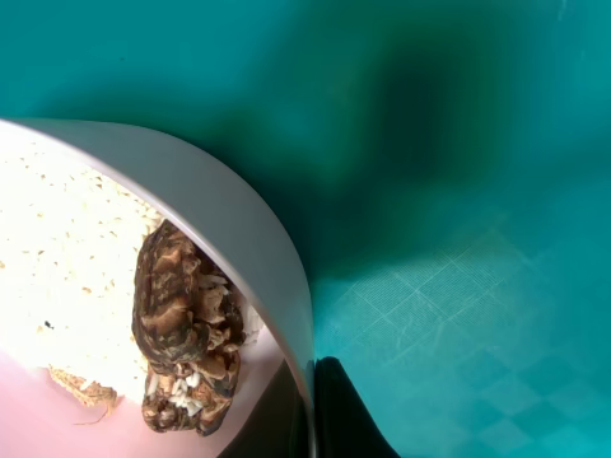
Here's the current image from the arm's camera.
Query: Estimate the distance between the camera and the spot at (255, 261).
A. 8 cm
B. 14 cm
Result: A
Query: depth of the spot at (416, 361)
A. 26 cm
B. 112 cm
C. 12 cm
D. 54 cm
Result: C
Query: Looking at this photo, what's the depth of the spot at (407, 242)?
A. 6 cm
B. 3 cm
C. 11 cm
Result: C
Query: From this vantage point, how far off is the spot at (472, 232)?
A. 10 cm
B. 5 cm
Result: A
